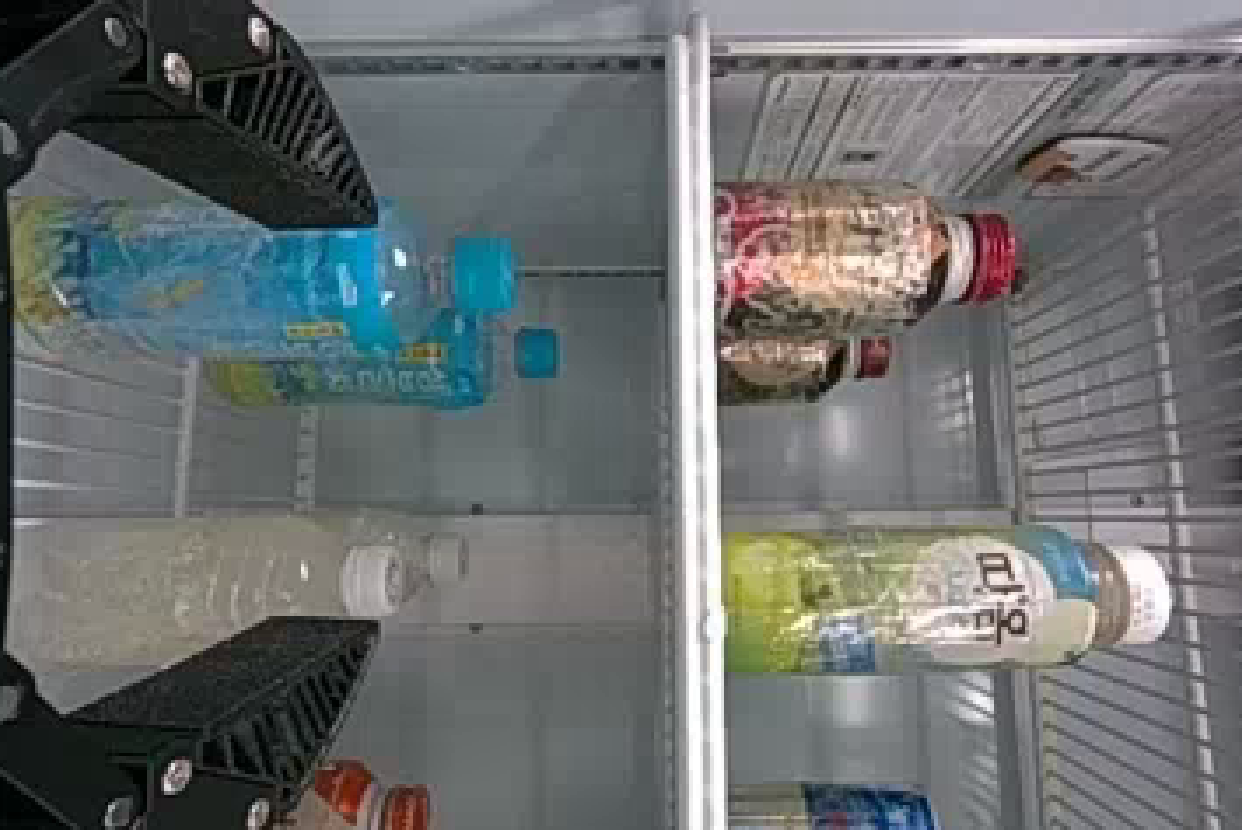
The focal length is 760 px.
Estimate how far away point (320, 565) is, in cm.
33.2
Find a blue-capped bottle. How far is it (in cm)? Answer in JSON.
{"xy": [166, 278], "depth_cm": 28.8}
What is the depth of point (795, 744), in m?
0.596
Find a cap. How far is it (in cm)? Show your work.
Position in the image: (484, 260)
Edges: (484, 239), (484, 309)
Apparent size = 309 − 239 = 70 px
Real size ≈ 2.8 cm
Depth = focal length × real size ÷ apparent size = 760 × 2.8 ÷ 70 = 30.4 cm
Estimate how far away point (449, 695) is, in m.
0.590
